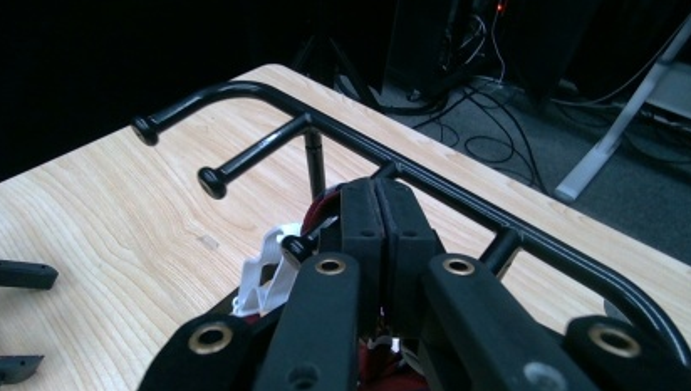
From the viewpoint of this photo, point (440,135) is 1.53 meters away.
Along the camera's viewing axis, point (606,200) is 1.29 meters out.
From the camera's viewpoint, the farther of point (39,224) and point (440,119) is point (440,119).
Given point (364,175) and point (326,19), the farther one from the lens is point (326,19).
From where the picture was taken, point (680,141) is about 1.52 meters away.
